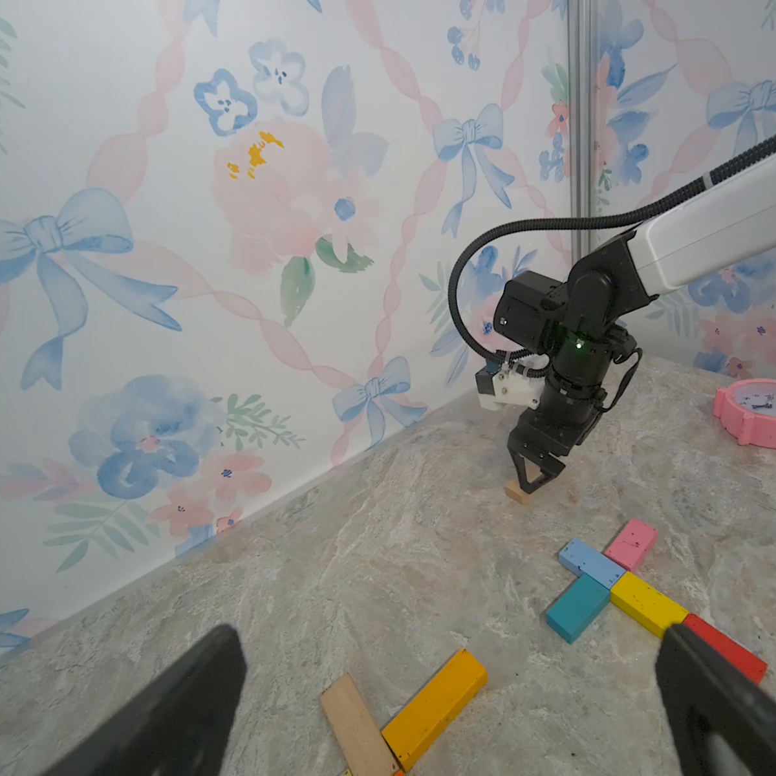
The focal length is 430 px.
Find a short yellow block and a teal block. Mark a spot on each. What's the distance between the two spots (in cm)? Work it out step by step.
Short yellow block: at (657, 612), depth ≈ 38.5 cm
Teal block: at (580, 604), depth ≈ 40.3 cm
Difference across the image ≈ 6.4 cm
Depth difference = 40.3 - 38.5 = 1.8 cm
Distance = √(difference across the image² + depth difference²) = √(6.4² + 1.8²) = 6.6 cm
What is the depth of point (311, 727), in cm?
36.4
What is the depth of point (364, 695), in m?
0.379
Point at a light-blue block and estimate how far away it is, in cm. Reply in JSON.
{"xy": [588, 561], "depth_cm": 44.0}
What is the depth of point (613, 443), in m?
0.611
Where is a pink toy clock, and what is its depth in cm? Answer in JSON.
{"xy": [769, 413], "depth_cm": 57.0}
